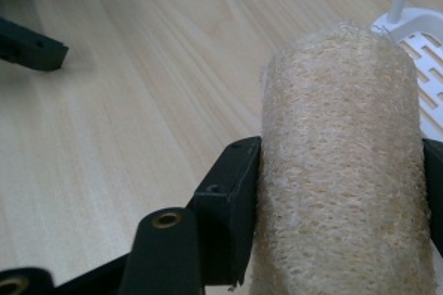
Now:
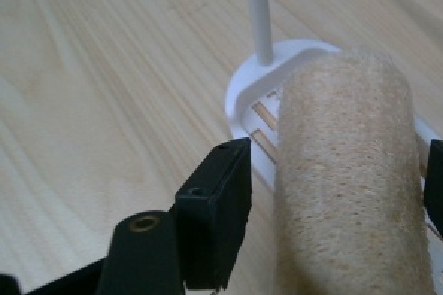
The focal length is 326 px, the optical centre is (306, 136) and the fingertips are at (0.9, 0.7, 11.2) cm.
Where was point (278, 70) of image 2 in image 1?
[401, 28]
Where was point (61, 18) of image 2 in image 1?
out of view
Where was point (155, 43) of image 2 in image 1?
[299, 8]
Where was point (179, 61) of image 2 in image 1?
[318, 21]
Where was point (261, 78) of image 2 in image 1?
[391, 31]
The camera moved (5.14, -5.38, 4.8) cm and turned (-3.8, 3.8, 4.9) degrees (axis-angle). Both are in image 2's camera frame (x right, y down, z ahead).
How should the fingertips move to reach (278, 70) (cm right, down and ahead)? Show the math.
In image 1: (401, 28)
Lens distortion: small
With the camera's turn undone = (401, 28) rotated by (3.8, -3.8, -4.9) degrees = (370, -2)
Parallax in x = 370 - 278 = 92 px
Pixels from centre = 370 - 306 = 64 px
Depth = (focal length · move right - pixels from centre · move ahead) / parallax = (326 · 5.14 - 64 · 4.8) / 92 = (1675.64 - 307.2) / 92 = 1368.44 / 92 = 14.9 cm
Right of the camera = (x - centre x) · depth / focal length = (278 - 306) · 14.9 / 326 = -1.3 cm
Down from the camera = (y - centre y) · depth / focal length = (70 - 136) · 14.9 / 326 = -3.0 cm
Offset = (right, down, depth) - fingertips = (-1.3, -3.0, 14.9) - (0.9, 0.7, 11.2) = (-2.2, -3.7, 3.7) cm
Between the fingers? no
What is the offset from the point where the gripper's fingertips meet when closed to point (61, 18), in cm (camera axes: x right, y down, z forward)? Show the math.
In image 1: out of view, so can't triangulate
Estimated depth ≈ 17.3 cm
Right of the camera ≈ -13.2 cm
Down from the camera ≈ -6.4 cm
Offset = (right, down, depth) - fingertips = (-13.2, -6.4, 17.3) - (0.9, 0.7, 11.2) = (-14.1, -7.1, 6.1) cm
Between the fingers? no
